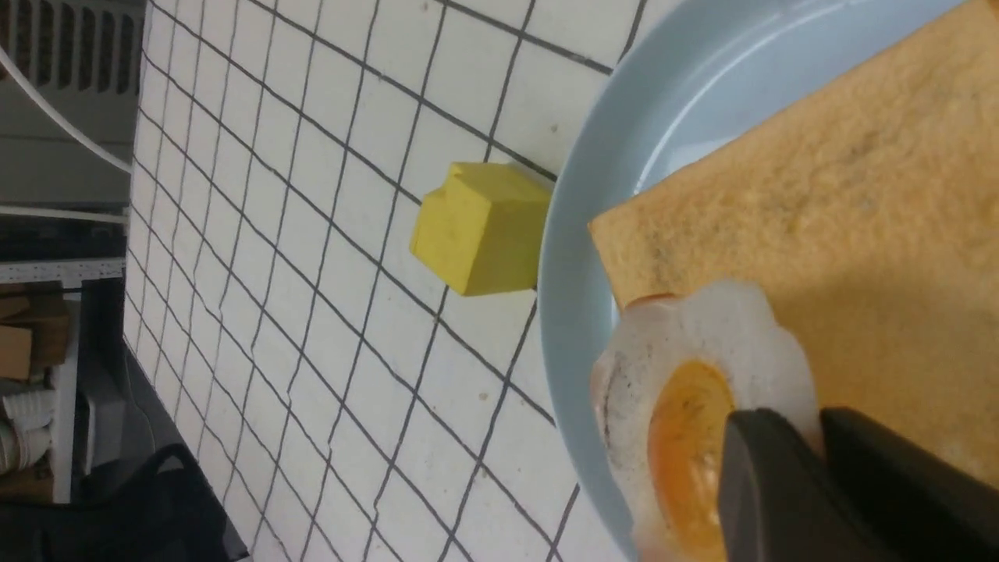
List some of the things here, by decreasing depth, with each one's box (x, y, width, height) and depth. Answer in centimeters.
- yellow block: [411, 163, 139, 133], 23.3 cm
- light blue plate: [539, 0, 420, 559], 20.1 cm
- bread slice: [590, 0, 409, 487], 16.0 cm

